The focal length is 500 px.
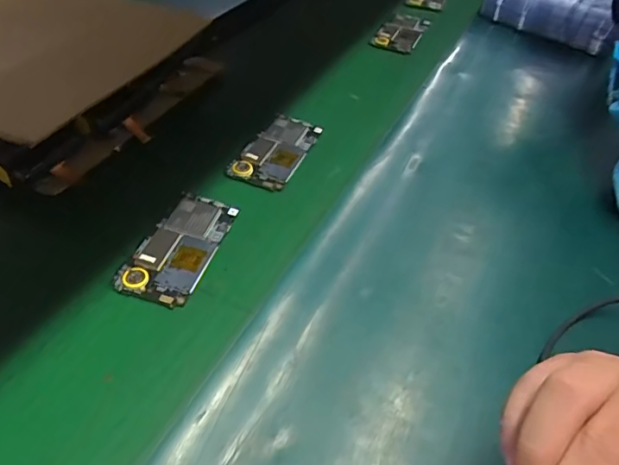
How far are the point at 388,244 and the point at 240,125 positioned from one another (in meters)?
0.405

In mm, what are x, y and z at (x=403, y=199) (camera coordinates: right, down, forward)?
(92, -32, 500)

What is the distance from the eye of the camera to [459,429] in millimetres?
342

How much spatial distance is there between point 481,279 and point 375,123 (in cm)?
25.5

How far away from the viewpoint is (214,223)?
1.502 ft

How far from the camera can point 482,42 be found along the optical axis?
2.521 feet

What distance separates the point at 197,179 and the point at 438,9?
0.509 metres

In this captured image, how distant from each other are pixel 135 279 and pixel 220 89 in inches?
16.48

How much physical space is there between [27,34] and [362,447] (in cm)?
57.1

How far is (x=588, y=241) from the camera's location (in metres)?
0.503

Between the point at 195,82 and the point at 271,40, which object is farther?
the point at 271,40

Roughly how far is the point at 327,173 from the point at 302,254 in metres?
0.123

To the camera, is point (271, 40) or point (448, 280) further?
point (271, 40)

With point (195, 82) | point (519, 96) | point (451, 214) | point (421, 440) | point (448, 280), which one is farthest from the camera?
point (519, 96)

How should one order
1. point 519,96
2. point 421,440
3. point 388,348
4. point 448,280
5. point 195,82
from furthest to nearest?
point 519,96
point 195,82
point 448,280
point 388,348
point 421,440

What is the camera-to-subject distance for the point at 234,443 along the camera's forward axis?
1.035 ft

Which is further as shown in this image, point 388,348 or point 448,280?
point 448,280

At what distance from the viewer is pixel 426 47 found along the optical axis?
2.461 ft

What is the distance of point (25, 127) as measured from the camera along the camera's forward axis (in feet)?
1.755

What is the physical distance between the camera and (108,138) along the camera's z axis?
52.4 centimetres

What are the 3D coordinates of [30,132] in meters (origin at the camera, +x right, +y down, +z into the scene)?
(-0.298, -0.107, 0.534)

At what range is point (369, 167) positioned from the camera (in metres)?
0.541

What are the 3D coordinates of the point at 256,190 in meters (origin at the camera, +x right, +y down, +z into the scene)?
(-0.054, -0.042, 0.510)
